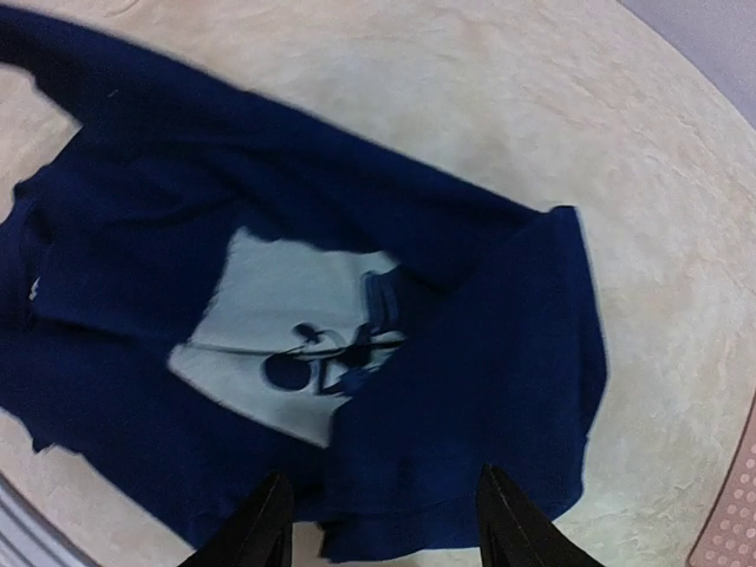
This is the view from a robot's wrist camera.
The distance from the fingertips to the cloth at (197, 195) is 0.201 metres.
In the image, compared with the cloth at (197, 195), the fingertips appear lower.
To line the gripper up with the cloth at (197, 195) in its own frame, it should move 0.110 metres to the left and 0.041 metres up.
